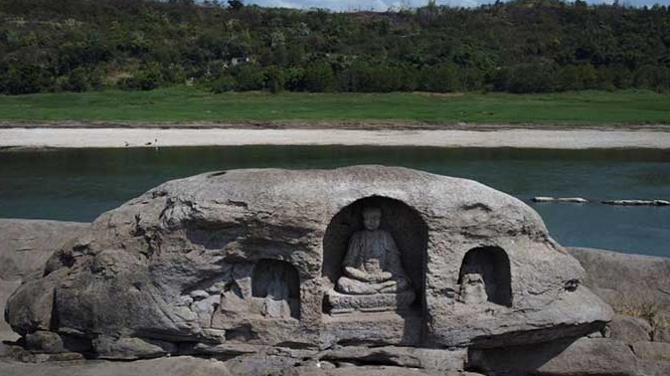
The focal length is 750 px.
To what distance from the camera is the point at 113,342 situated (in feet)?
25.3

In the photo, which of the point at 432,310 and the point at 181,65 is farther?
the point at 181,65

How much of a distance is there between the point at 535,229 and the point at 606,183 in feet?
52.4

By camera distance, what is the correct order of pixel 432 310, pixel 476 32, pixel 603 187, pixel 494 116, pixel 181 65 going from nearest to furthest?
pixel 432 310
pixel 603 187
pixel 494 116
pixel 181 65
pixel 476 32

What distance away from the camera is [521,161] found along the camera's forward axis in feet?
86.8

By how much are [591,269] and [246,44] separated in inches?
1882

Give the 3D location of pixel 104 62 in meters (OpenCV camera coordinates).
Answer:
(-15.50, -8.41, 50.29)

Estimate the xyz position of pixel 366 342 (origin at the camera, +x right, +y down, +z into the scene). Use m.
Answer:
(0.33, 1.63, 7.86)

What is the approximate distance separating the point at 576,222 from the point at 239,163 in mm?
12252

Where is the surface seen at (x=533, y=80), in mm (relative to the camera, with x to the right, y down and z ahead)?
(11504, -6203, 43189)

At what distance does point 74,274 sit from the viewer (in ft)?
26.4

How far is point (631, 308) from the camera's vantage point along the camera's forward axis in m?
8.90

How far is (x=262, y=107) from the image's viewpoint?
1524 inches

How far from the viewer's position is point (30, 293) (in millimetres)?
8131

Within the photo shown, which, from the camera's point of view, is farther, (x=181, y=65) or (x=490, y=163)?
(x=181, y=65)

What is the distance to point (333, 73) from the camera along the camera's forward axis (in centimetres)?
4462

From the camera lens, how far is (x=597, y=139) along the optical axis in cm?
3065

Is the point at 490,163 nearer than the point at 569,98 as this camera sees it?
Yes

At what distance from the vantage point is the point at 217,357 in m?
7.88

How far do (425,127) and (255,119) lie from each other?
8.02 metres

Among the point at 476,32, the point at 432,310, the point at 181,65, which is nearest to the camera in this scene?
the point at 432,310

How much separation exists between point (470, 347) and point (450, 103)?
3277 centimetres

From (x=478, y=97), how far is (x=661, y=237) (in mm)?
25886
